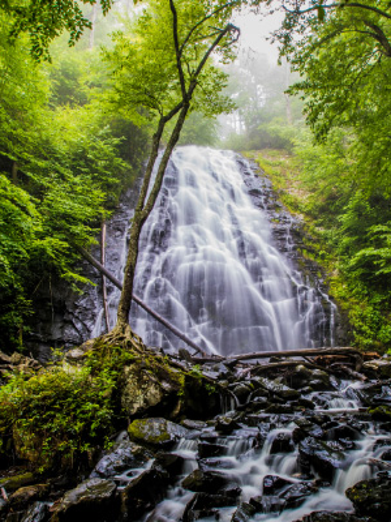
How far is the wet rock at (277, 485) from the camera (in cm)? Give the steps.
Endpoints: (262, 482), (292, 482)
Actual size ≈ 35.8 cm
Apparent size = 292 − 262 = 30 px
Focal length ≈ 300 px
Distance = focal length × actual size ÷ apparent size = 300 × 35.8 ÷ 30 = 358.0 cm
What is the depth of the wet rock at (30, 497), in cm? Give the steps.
Endpoints: (7, 504), (47, 484)
Actual size ≈ 45.0 cm
Apparent size = √((47 − 7)² + (504 − 484)²) = 45 px
Distance = focal length × actual size ÷ apparent size = 300 × 45.0 ÷ 45 = 300.0 cm
